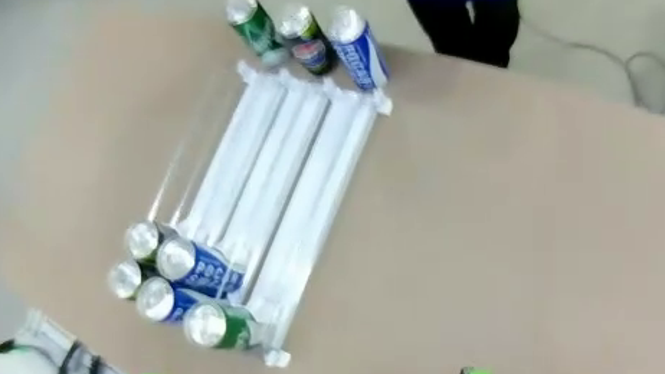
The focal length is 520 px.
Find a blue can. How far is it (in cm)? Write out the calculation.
Pixel: (196, 266)
Edge pixels: (191, 288), (208, 248)
Size in pixels = √((208 − 191)² + (288 − 248)²) = 43 px
Actual size ≈ 5.1 cm
Depth = focal length × actual size / size in pixels = 520 × 5.1 / 43 = 61.7 cm
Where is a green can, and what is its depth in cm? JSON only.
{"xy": [246, 15], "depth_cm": 65.3}
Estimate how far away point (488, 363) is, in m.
0.573
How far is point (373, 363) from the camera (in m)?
0.617
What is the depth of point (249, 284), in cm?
68.8
